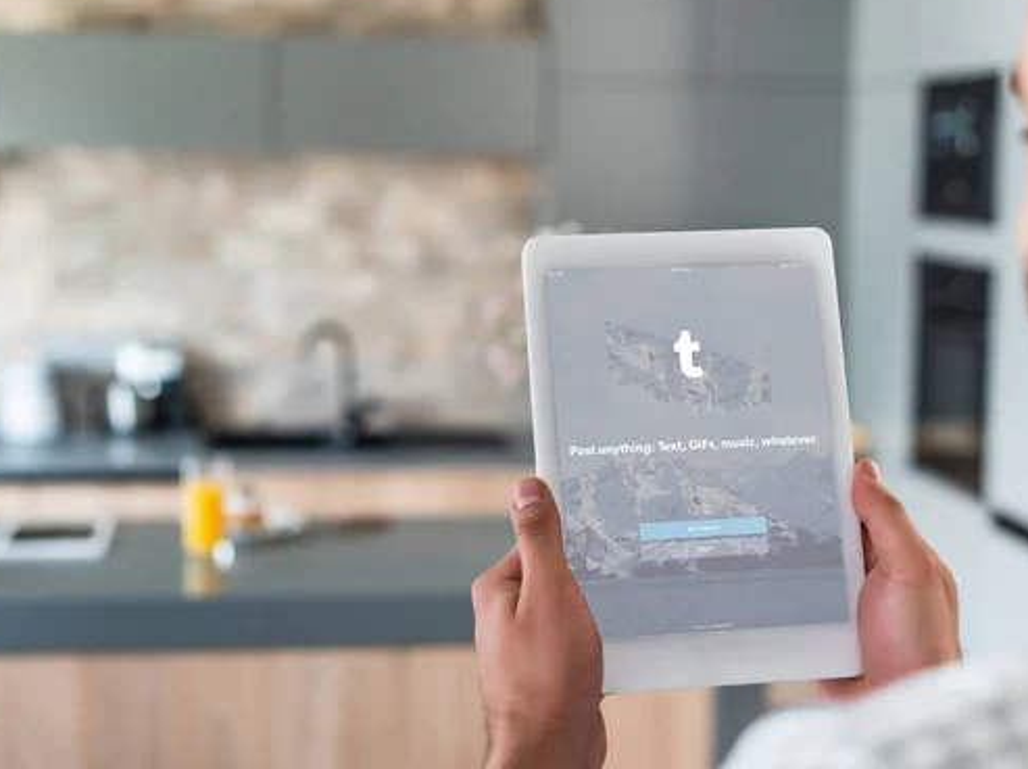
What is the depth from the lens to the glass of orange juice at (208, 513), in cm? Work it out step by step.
Opposite edges: (199, 457), (198, 557)
True size across the line of sight ≈ 17.3 cm
Size in pixels = sqrt((199 - 198)^2 + (557 - 457)^2) = 100 px
Focal length ≈ 1510 px
Distance = focal length * true size / size in pixels = 1510 * 17.3 / 100 = 261.2 cm
